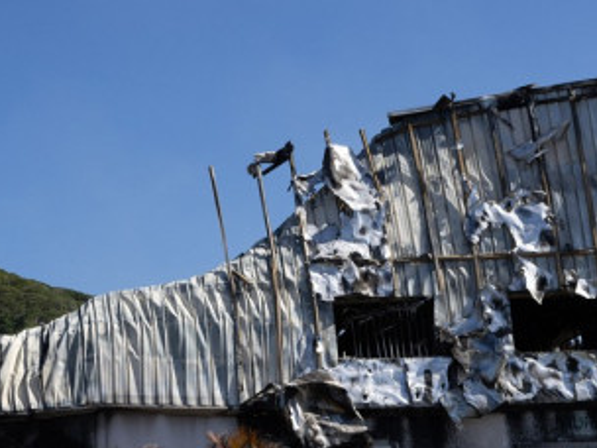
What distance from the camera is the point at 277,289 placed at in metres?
24.9

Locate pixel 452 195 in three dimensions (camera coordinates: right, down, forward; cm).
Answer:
(316, -56, 2631)

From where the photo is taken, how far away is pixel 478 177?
26.5 m

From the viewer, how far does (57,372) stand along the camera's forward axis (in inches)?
929

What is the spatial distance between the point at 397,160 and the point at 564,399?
604 centimetres

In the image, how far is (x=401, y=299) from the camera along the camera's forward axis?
25.4 metres

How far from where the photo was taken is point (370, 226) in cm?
2565

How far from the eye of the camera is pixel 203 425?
2370 cm

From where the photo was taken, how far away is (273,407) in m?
23.6

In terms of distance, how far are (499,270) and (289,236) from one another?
4286 millimetres

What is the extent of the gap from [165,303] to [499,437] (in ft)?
22.9

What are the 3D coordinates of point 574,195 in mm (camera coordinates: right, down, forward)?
(5658, -556, 26420)

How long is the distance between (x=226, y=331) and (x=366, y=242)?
3.39 meters

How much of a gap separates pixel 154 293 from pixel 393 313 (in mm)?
4926

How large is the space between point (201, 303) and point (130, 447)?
3.27 metres

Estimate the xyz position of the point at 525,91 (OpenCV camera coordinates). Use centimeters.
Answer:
(469, -272, 2684)

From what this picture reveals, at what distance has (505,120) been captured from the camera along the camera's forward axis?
2701cm

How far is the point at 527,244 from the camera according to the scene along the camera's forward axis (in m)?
25.9
